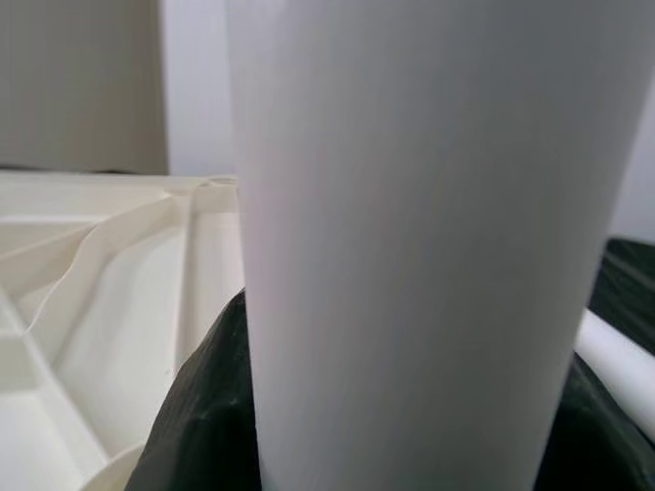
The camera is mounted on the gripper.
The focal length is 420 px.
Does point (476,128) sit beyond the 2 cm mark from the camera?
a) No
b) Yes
b
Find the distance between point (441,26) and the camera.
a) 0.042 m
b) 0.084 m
a
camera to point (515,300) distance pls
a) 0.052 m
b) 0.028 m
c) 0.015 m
a
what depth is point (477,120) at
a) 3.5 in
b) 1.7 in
b
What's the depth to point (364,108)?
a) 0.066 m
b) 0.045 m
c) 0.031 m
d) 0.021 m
b
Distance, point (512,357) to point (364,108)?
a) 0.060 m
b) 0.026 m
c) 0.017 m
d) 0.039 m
d
